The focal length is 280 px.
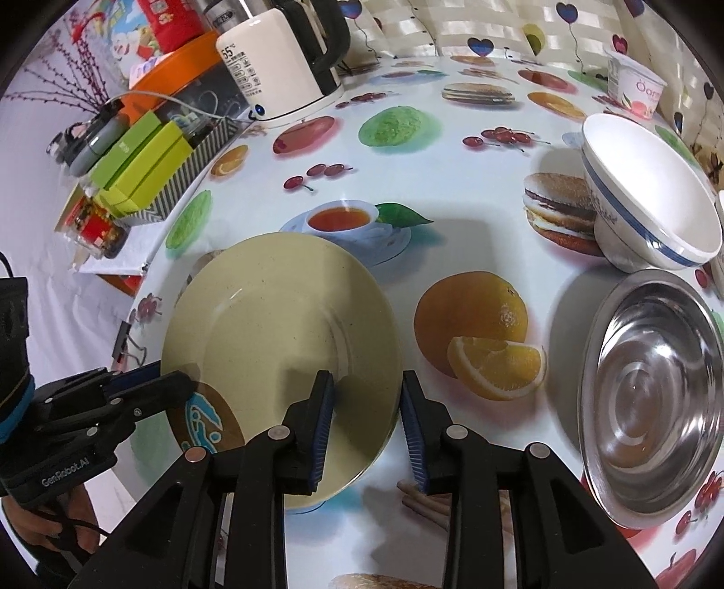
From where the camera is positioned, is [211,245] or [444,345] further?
[211,245]

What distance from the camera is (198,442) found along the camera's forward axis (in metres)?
0.127

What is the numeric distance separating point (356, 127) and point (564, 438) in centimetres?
33.3

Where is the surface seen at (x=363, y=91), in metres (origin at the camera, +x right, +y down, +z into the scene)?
(0.003, -0.316, 0.317)

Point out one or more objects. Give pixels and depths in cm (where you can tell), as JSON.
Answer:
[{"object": "beige plate", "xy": [281, 326], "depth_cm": 14.3}, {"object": "yogurt cup", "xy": [634, 91]}, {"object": "steel bowl", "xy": [652, 385]}, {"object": "striped tray", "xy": [150, 168], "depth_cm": 30.3}]

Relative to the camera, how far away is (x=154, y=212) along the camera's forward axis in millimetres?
311

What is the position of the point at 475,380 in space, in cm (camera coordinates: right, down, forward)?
(5.9, 3.8, 13.3)

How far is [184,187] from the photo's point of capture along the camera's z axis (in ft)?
1.132

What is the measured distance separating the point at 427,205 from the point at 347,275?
0.318 ft

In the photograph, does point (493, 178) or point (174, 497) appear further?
point (493, 178)

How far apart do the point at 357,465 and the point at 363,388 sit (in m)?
0.035

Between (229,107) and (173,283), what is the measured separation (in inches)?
17.23

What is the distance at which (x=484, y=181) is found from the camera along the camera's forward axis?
0.606ft

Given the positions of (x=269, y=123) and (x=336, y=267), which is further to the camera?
(x=269, y=123)

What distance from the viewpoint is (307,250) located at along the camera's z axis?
144 millimetres

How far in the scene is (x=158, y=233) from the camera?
1.060 feet

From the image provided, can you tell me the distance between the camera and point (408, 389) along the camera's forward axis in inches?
4.08

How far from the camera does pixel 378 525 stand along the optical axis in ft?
0.373
